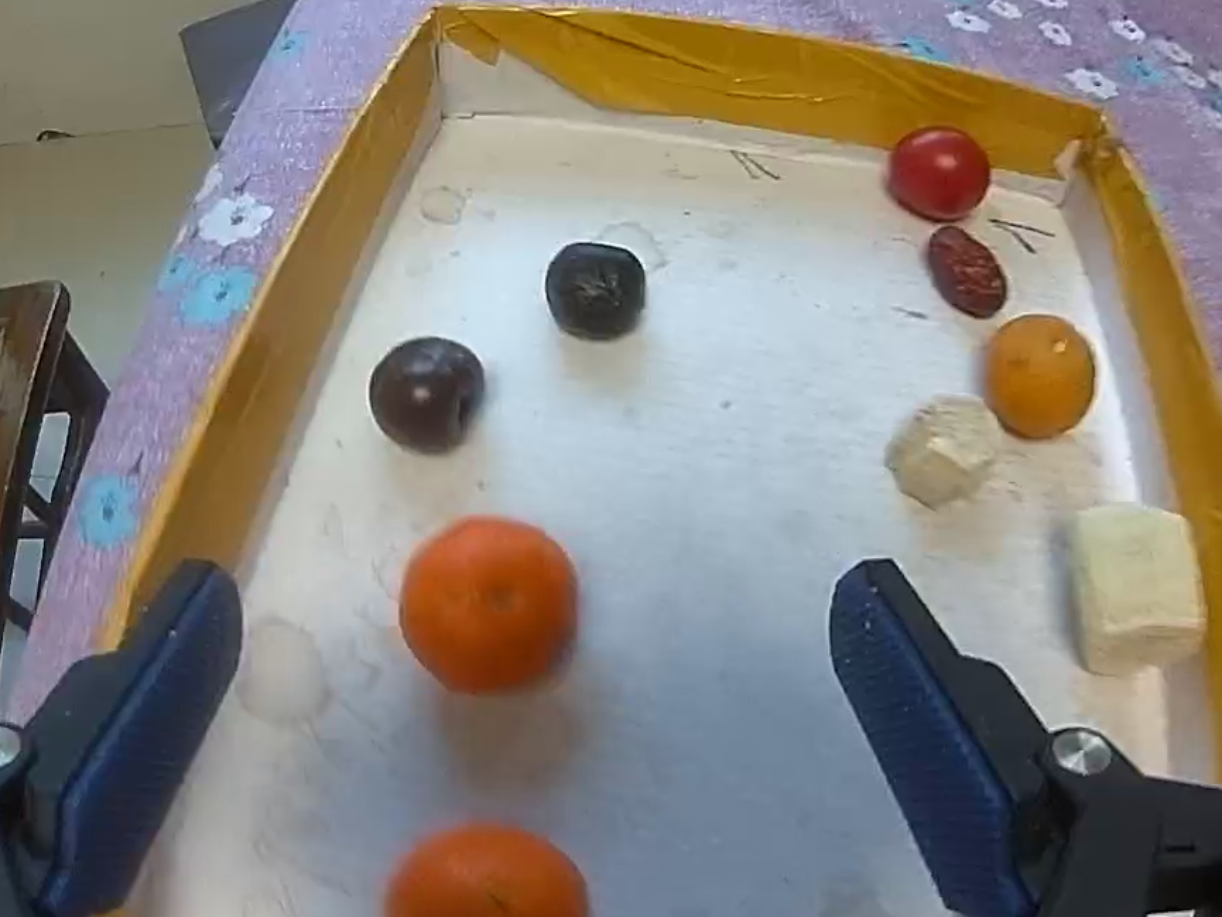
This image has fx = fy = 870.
<question>Relative to the dark round fruit located at column 423, row 389, which way is the red fruit located at column 941, row 173 in the photo: right or left?
Options: right | left</question>
<answer>right</answer>
<question>From the camera's view, compared with the dark round fruit located at column 423, row 389, is the smaller orange fruit located at column 1036, row 358 right or left?
Options: left | right</question>
<answer>right</answer>
<question>Which vertical direction in the frame gets the dark round fruit located at column 423, row 389 over to the red fruit located at column 941, row 173?
Options: up | down</question>
<answer>up</answer>
<question>Suppose the fingers open to 0.011 metres. Is the dark round fruit located at column 423, row 389 narrow enough to slip between them?
Options: Yes | No</question>
<answer>No</answer>
<question>Is the smaller orange fruit located at column 1036, row 358 located up or down from the red fruit located at column 941, row 173, as seen in the picture?
Options: up | down</question>
<answer>down</answer>
